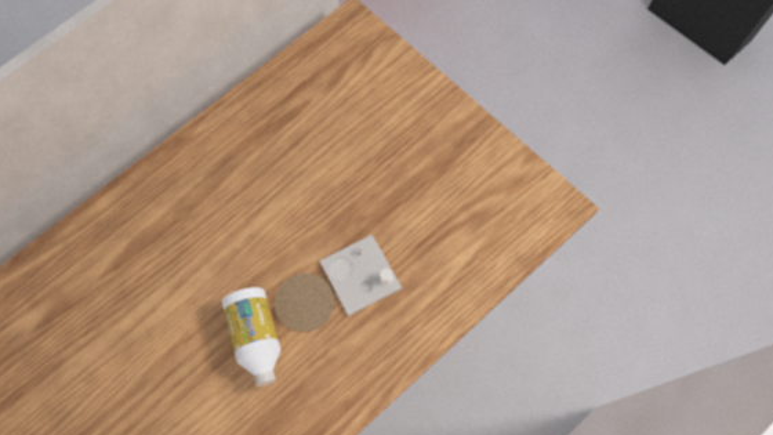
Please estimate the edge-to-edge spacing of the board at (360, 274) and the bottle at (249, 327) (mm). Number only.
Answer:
104
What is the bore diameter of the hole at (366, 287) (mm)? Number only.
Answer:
22
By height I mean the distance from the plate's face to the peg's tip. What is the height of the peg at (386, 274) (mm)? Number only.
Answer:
26
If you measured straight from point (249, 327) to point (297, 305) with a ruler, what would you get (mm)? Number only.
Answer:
102
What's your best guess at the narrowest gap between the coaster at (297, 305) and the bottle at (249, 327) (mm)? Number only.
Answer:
15
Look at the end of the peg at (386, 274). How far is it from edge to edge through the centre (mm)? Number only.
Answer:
19
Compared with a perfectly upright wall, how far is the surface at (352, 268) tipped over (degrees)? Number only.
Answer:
81
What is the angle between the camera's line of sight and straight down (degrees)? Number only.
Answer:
23
